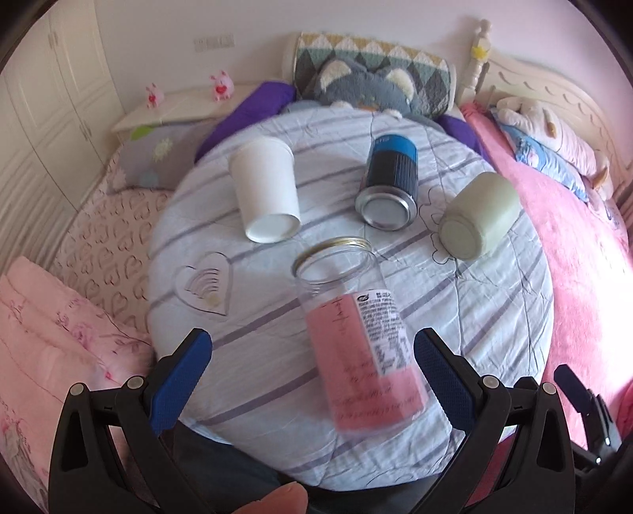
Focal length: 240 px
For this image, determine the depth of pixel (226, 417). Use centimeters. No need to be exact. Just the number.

16

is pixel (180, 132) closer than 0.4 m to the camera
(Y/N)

N

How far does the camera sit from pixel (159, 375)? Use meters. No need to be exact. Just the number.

0.07

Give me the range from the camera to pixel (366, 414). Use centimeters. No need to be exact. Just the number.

12

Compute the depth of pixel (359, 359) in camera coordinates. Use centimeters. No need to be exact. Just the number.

13

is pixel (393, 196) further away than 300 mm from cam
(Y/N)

N

